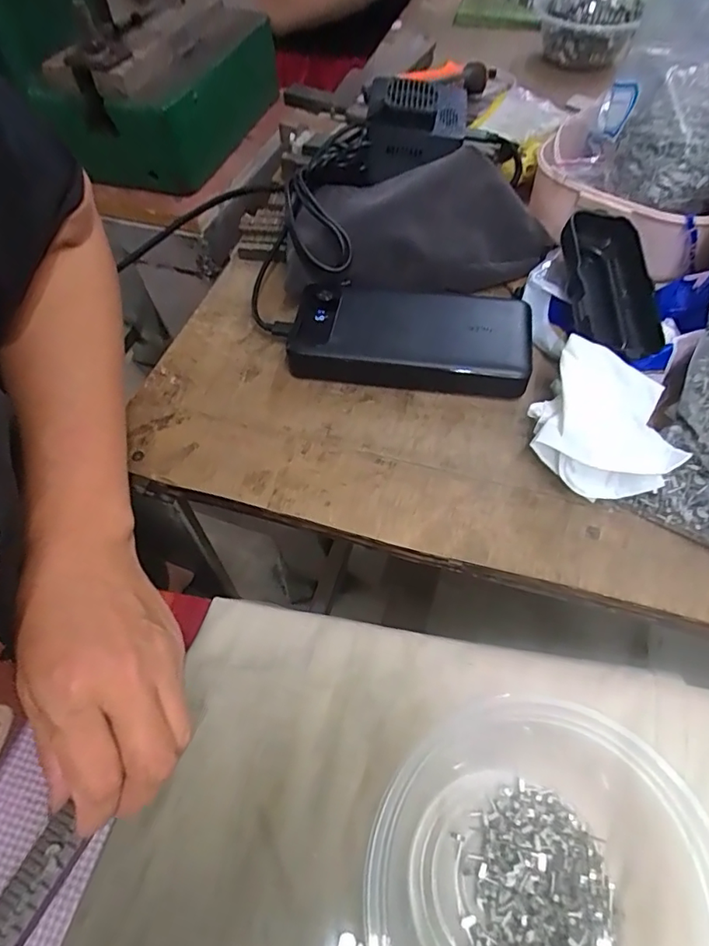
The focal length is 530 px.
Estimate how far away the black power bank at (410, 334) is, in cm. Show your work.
Endpoints: (290, 330), (532, 351)
Physical size ≈ 16.4 cm
Size in the image = sqrt((532 - 290)^2 + (351 - 330)^2) = 243 px
Depth = focal length * physical size / size in the image = 530 * 16.4 / 243 = 35.8 cm
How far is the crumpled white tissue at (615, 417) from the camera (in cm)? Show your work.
Endpoints: (559, 367), (691, 456)
Physical size ≈ 9.1 cm
Size in the image = sqrt((691 - 559)^2 + (456 - 367)^2) = 159 px
Depth = focal length * physical size / size in the image = 530 * 9.1 / 159 = 30.3 cm
